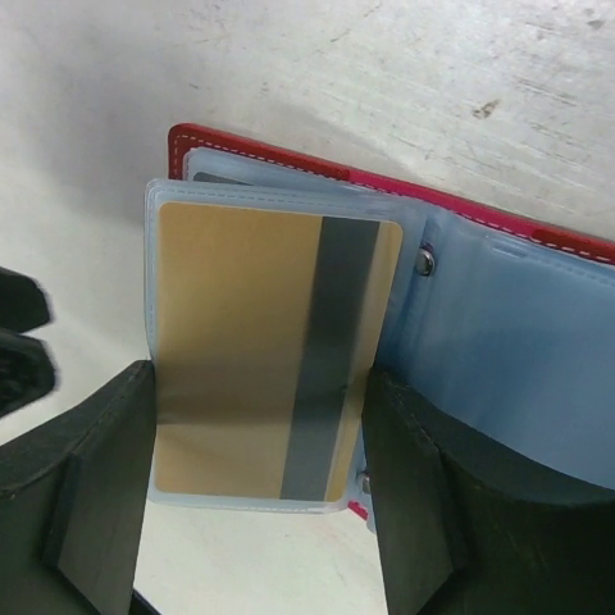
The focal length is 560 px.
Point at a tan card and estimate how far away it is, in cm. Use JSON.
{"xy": [232, 347], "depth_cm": 13.5}
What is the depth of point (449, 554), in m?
0.077
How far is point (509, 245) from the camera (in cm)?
11.6
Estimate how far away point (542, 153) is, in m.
0.109
